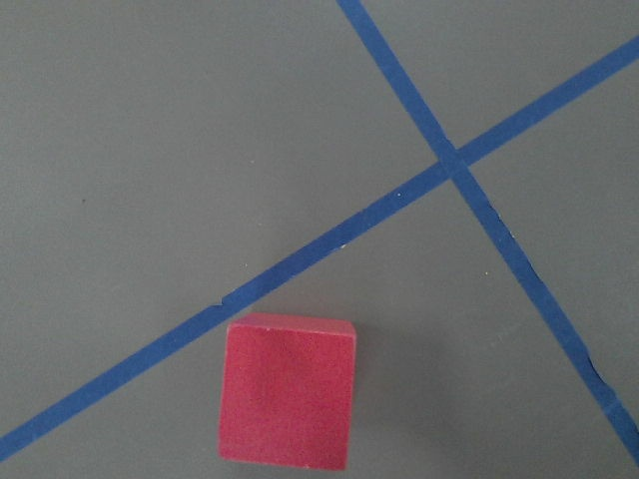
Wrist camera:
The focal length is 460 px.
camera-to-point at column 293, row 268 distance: 223 mm.
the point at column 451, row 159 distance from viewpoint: 225 mm.
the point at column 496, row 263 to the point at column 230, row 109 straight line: 149 mm.
